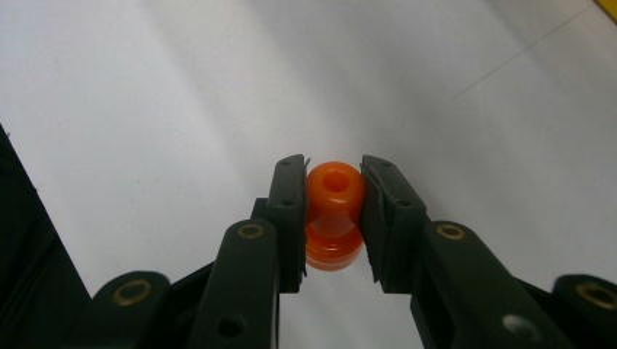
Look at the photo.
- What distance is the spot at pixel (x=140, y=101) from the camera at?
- 17.2 centimetres.
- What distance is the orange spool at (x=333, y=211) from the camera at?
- 9.4 centimetres.
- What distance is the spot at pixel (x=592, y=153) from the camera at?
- 14.9 centimetres.
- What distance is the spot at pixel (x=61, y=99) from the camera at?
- 17.6 centimetres.
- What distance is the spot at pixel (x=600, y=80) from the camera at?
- 15.3 centimetres.
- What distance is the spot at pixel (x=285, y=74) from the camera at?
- 16.7 centimetres.
